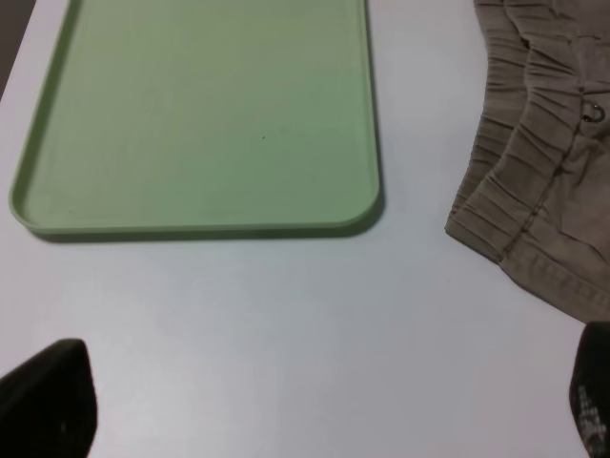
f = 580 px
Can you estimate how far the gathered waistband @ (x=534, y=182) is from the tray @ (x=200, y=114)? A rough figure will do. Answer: about 26 centimetres
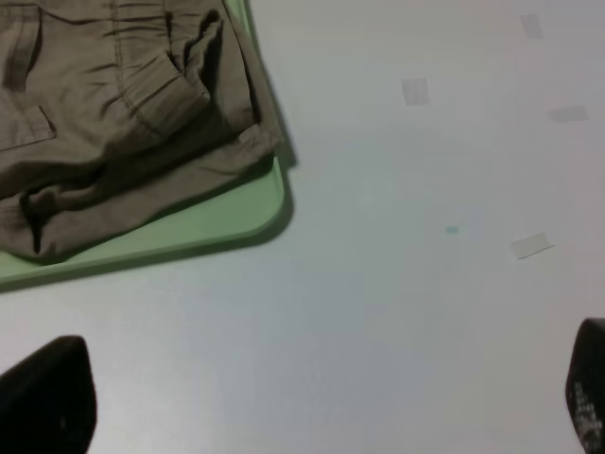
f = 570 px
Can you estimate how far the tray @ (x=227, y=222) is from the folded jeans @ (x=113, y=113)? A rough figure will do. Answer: about 11 centimetres
